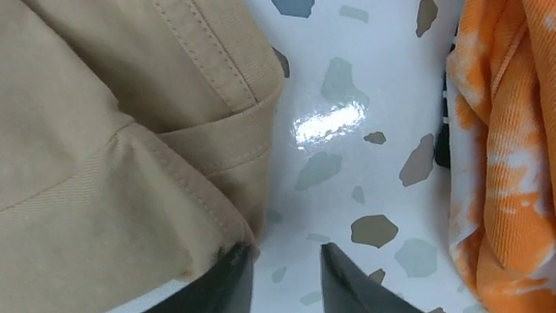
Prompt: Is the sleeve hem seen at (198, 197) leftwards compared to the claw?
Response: Yes.

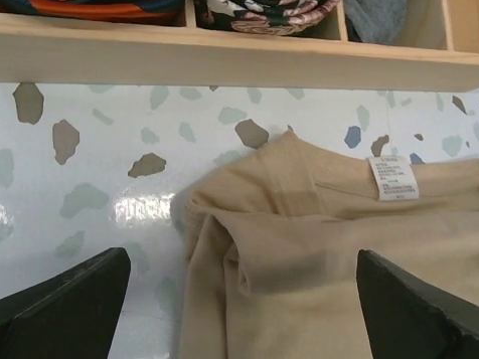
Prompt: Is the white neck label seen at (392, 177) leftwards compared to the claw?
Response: No.

